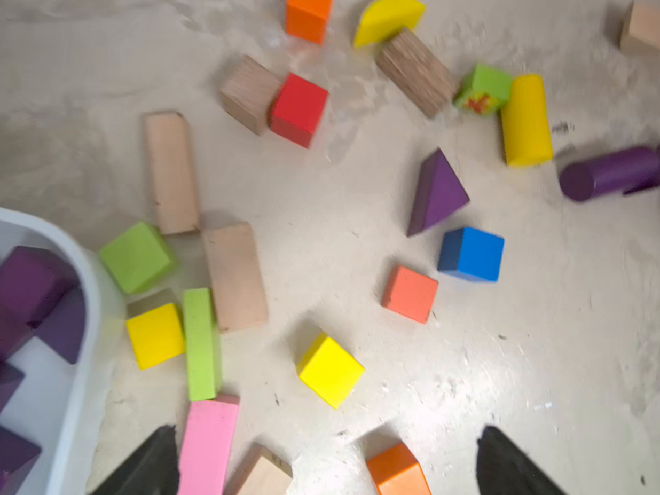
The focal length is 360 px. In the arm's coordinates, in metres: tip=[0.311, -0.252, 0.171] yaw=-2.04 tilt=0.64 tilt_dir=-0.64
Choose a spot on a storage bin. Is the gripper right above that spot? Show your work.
Storage bin: pixel (86, 273)
Going straight down, the gripper lands at: (303, 362)
Error right in the picture ~ -0.107 m
Error up in the picture ~ 0.047 m
Picture right, in the arm's axes = (cos(yaw), sin(yaw)) = (cos(-2.04), sin(-2.04)) = (-0.452, -0.892)
Picture up, in the arm's axes = (-sin(yaw), cos(yaw)) = (0.892, -0.452)
Move = error right * picture right + error up * picture up = -0.107 * (-0.452, -0.892) + 0.047 * (0.892, -0.452) = (0.090, 0.074) m
Target = tip + move = (0.311, -0.252) + (0.090, 0.074) = (0.401, -0.178) m
Length of the move = sqrt(0.090**2 + 0.074**2) = 0.117 m
Lined up (within 0.02 m)? 0.117 >= 0.02, so no
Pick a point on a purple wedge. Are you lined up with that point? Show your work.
Purple wedge: pixel (435, 194)
Going straight down, the gripper lands at: (303, 362)
Error right in the picture ~ 0.086 m
Error up in the picture ~ 0.098 m
Picture right, in the arm's axes = (cos(yaw), sin(yaw)) = (cos(-2.04), sin(-2.04)) = (-0.452, -0.892)
Picture up, in the arm's axes = (-sin(yaw), cos(yaw)) = (0.892, -0.452)
Move = error right * picture right + error up * picture up = 0.086 * (-0.452, -0.892) + 0.098 * (0.892, -0.452) = (0.049, -0.121) m
Target = tip + move = (0.311, -0.252) + (0.049, -0.121) = (0.360, -0.373) m
Length of the move = sqrt(0.049**2 + (-0.121)**2) = 0.131 m
Lined up (within 0.02 m)? 0.131 >= 0.02, so no
